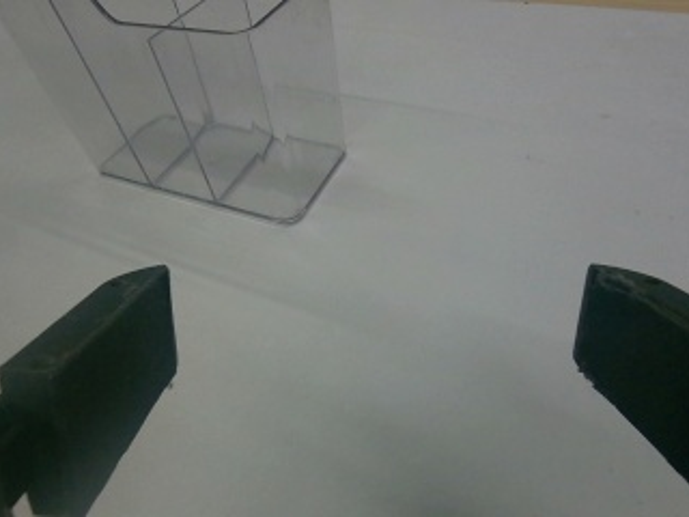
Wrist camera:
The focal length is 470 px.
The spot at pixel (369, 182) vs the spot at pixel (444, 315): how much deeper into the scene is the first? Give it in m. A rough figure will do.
Roughly 0.05 m.

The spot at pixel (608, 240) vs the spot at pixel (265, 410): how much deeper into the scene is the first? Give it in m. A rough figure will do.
Roughly 0.03 m.

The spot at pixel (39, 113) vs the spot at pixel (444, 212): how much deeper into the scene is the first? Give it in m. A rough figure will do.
Roughly 0.10 m.

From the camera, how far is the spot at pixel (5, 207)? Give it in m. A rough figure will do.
Roughly 0.24 m.

